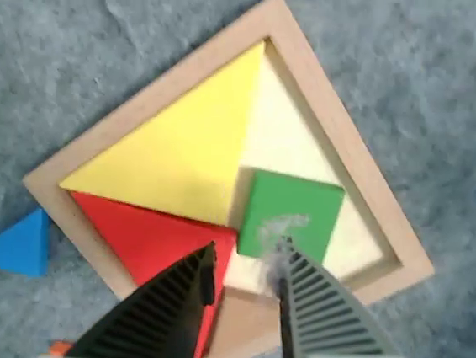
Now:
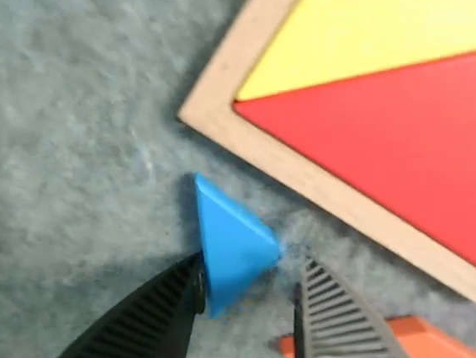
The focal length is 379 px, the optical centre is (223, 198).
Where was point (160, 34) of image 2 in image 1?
[30, 134]
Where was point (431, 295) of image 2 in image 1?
hidden
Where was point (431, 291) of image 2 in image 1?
hidden
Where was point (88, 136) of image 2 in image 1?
out of view
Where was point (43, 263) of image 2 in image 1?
out of view
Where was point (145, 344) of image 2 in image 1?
on the gripper
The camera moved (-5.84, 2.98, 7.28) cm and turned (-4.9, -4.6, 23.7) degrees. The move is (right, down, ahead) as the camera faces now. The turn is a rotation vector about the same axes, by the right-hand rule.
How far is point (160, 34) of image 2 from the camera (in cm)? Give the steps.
In image 1: (30, 134)
Lens distortion: small
Without the rotation = (30, 134) rotated by (4.9, 4.6, -23.7) degrees = (49, 179)
Parallax in y = 179 - 34 = 145 px
Pixels from centre = 179 - 198 = -19 px
Depth = (focal length * move down - pixels from centre * move ahead) / parallax = (379 * 2.98 - (-19) * 7.28) / 145 = (1129.42 - (-138.32)) / 145 = 1267.74 / 145 = 8.7 cm
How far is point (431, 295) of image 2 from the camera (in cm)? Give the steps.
In image 1: hidden, so can't triangulate
Depth ≈ 12.4 cm
